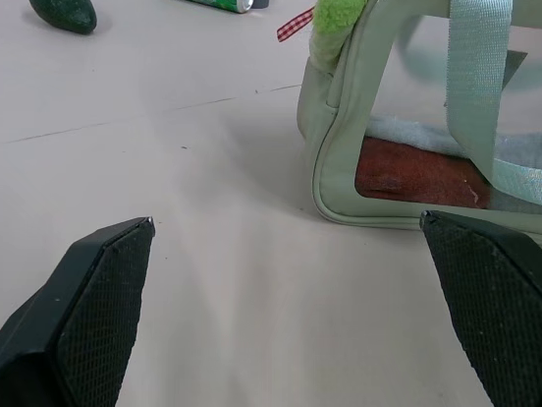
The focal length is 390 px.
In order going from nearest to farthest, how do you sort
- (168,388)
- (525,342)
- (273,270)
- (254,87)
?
(525,342) → (168,388) → (273,270) → (254,87)

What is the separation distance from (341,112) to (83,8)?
35.8 cm

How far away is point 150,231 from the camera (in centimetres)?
9.8

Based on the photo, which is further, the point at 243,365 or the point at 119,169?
the point at 119,169

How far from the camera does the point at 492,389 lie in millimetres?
73

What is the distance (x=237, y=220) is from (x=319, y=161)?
0.192 ft

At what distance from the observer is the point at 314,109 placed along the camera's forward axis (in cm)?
21.9

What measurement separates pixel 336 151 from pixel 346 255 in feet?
0.19

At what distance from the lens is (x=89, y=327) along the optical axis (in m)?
0.06

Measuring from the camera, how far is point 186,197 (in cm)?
23.4

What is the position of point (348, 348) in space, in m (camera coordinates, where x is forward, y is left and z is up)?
(0.169, -0.034, -0.063)

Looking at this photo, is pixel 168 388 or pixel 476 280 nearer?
pixel 476 280

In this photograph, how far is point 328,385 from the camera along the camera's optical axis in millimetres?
155

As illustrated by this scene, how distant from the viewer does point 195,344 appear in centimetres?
16.0

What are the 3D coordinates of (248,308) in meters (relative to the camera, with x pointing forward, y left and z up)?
(0.178, 0.010, -0.049)

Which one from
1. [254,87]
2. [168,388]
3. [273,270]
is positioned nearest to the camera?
[168,388]

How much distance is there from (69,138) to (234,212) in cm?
13.4

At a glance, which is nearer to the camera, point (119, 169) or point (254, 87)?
point (119, 169)

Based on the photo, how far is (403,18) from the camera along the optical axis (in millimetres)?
176

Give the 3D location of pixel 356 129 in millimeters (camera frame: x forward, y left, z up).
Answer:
(212, -47, 40)

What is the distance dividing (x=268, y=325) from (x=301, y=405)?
36 mm

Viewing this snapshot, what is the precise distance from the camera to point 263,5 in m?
0.60

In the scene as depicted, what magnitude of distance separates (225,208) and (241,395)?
111 millimetres
